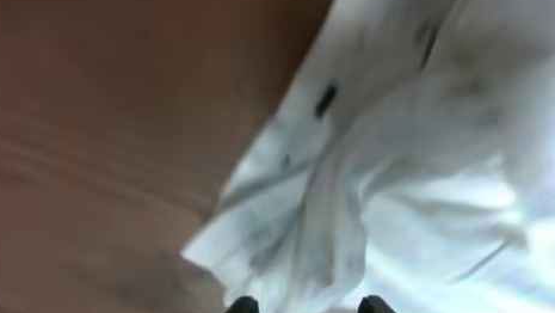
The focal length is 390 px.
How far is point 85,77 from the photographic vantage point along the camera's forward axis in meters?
0.165

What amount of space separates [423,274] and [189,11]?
0.140m

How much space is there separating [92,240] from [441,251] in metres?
0.149

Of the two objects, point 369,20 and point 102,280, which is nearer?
point 369,20

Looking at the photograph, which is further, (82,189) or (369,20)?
(82,189)

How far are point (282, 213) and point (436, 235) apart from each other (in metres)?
0.063

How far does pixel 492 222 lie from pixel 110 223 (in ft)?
0.522

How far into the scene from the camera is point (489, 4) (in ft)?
0.453

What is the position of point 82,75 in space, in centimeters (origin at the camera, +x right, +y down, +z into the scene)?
(-7.8, -3.2, 16.5)

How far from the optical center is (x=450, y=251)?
0.482 feet

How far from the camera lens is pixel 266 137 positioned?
0.157 meters

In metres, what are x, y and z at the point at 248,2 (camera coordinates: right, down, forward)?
(-0.010, -0.058, 0.151)

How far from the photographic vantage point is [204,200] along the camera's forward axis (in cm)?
16.5

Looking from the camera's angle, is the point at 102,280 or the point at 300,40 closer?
the point at 300,40

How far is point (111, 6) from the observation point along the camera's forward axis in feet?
0.524

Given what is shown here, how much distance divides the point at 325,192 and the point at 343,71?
0.048 meters

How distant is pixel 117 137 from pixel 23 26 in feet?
0.186

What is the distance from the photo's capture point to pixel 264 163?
159mm

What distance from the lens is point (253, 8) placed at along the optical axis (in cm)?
15.2

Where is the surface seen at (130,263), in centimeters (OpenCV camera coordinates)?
(-6.4, 4.7, 17.4)

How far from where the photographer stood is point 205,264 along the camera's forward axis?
0.169 meters
